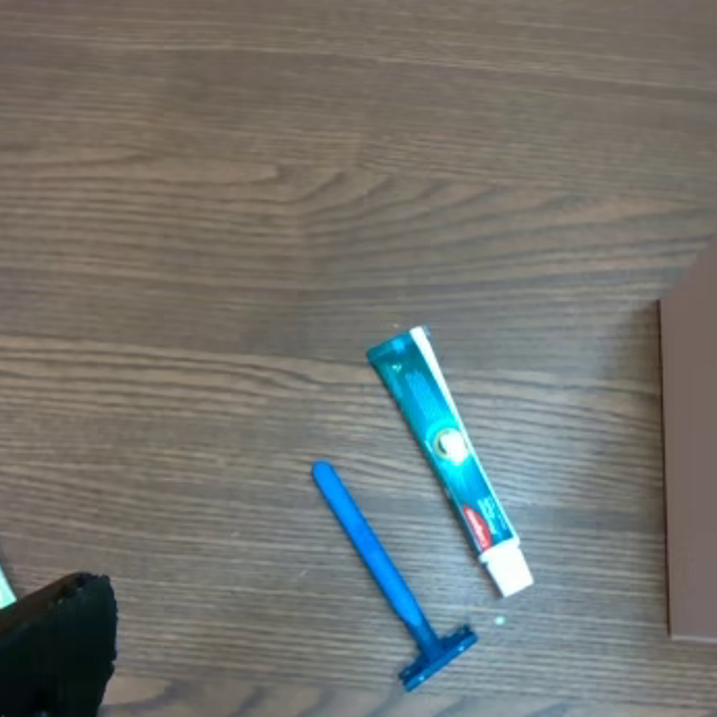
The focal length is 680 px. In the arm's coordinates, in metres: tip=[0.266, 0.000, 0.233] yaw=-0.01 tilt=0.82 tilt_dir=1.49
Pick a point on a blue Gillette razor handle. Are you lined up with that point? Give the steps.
Blue Gillette razor handle: pixel (445, 647)
Going straight down, the gripper lands at: (387, 624)
Gap right in the image ≈ 0.027 m
Gap up in the image ≈ -0.010 m
Image right, in the arm's axes = (cos(yaw), sin(yaw)) = (cos(-0.01), sin(-0.01)) = (1.000, -0.010)
Image up, in the arm's axes = (-sin(yaw), cos(yaw)) = (0.010, 1.000)
Move = gap right × image right + gap up × image up = 0.027 × (1.000, -0.010) + (-0.010) × (0.010, 1.000) = (0.027, -0.010) m
New position = tip + move = (0.266, 0.000) + (0.027, -0.010) = (0.293, -0.010) m
Length of the move = √(0.027² + (-0.010)²) = 0.029 m
Lined up (within 0.02 m)? 0.029 ≥ 0.02, so no
